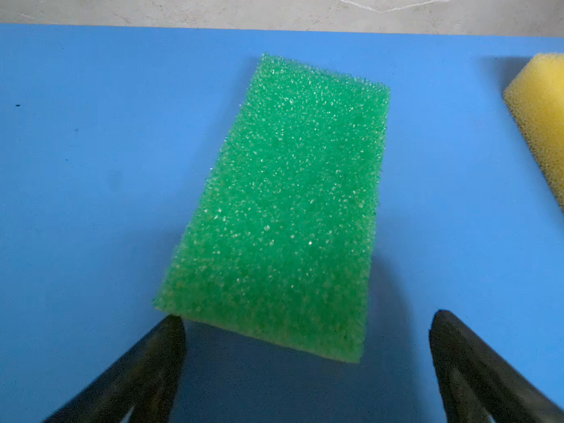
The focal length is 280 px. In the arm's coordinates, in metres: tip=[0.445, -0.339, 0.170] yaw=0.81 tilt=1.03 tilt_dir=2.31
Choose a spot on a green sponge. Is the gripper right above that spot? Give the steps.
Green sponge: pixel (285, 206)
Going straight down, the gripper lands at: (307, 333)
Gap right in the image ≈ -0.010 m
Gap up in the image ≈ 0.041 m
Image right, in the arm's axes = (cos(yaw), sin(yaw)) = (cos(0.81), sin(0.81)) = (0.689, 0.724)
Image up, in the arm's axes = (-sin(yaw), cos(yaw)) = (-0.724, 0.689)
Move = gap right × image right + gap up × image up = -0.010 × (0.689, 0.724) + 0.041 × (-0.724, 0.689) = (-0.037, 0.021) m
Goal = tip + move = (0.445, -0.339) + (-0.037, 0.021) = (0.408, -0.318) m
Distance to move = √((-0.037)² + 0.021²) = 0.043 m
Lined up (within 0.02 m)? 0.043 ≥ 0.02, so no
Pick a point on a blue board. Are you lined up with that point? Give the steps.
Blue board: pixel (41, 154)
Going straight down, the gripper lands at: (307, 333)
Gap right in the image ≈ -0.119 m
Gap up in the image ≈ 0.066 m
Image right, in the arm's axes = (cos(yaw), sin(yaw)) = (cos(0.81), sin(0.81)) = (0.689, 0.724)
Image up, in the arm's axes = (-sin(yaw), cos(yaw)) = (-0.724, 0.689)
Move = gap right × image right + gap up × image up = -0.119 × (0.689, 0.724) + 0.066 × (-0.724, 0.689) = (-0.130, -0.041) m
Goal = tip + move = (0.445, -0.339) + (-0.130, -0.041) = (0.315, -0.380) m
Distance to move = √((-0.130)² + (-0.041)²) = 0.136 m
Lined up (within 0.02 m)? 0.136 ≥ 0.02, so no
